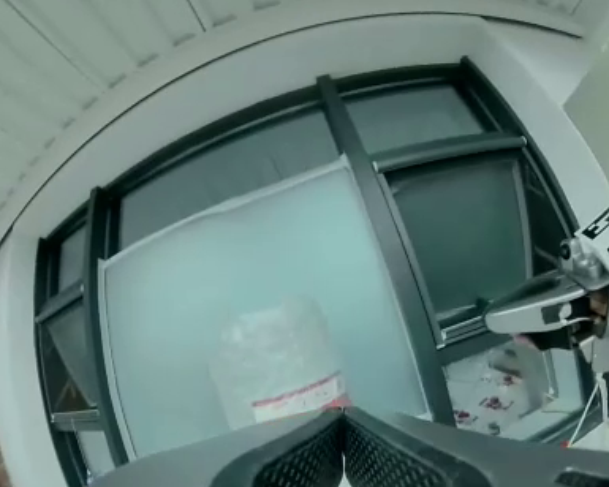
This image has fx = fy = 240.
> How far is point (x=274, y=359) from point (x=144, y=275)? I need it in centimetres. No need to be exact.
Roughly 126cm.
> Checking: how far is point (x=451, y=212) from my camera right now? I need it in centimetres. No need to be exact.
Roughly 111cm.
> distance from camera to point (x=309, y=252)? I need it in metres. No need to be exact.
Roughly 1.09m.
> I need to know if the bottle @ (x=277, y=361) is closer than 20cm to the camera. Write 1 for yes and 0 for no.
0
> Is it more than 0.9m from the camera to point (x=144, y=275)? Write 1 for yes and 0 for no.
1
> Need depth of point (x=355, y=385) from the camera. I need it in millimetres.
Roughly 846mm.
